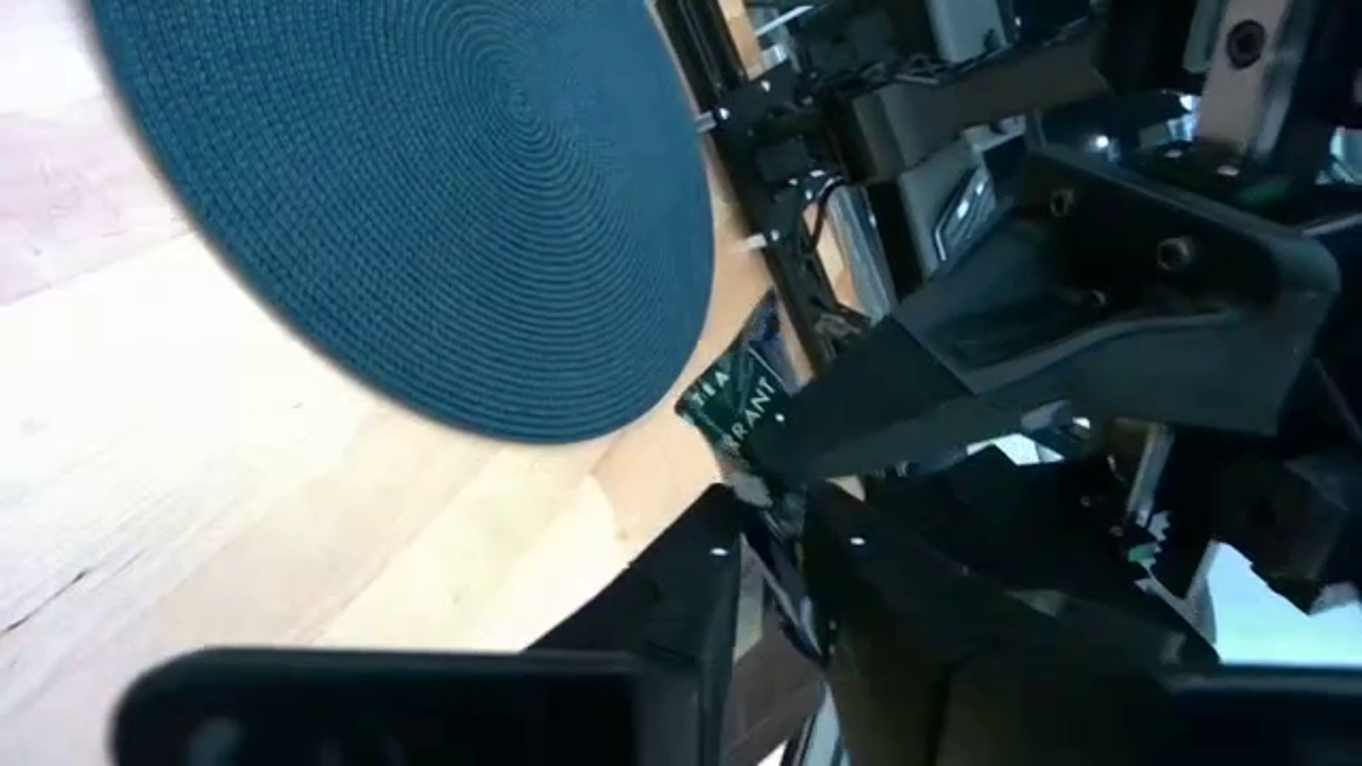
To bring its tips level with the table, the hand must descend 208mm.
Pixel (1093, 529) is 247mm above the table.
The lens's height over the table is 264mm.
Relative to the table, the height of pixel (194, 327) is 0mm.
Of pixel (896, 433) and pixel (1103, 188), pixel (1103, 188) is higher.
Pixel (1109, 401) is 257mm above the table.
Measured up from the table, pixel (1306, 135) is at 289mm.
